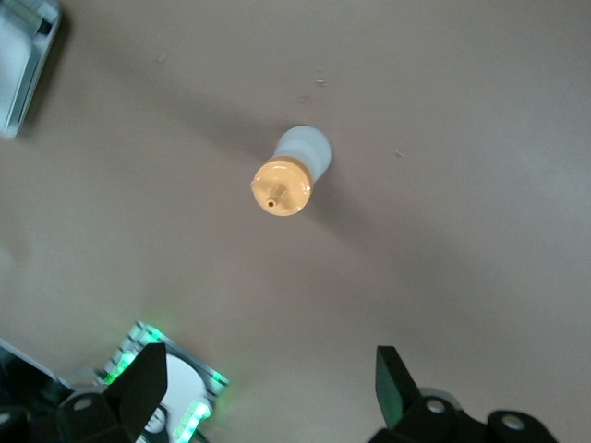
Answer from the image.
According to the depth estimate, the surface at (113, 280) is 24 in from the camera.
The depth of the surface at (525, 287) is 19 in.
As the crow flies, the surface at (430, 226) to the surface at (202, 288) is 14 in.
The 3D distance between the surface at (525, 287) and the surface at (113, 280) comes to 25 in.
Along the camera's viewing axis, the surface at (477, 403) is 23 in out.
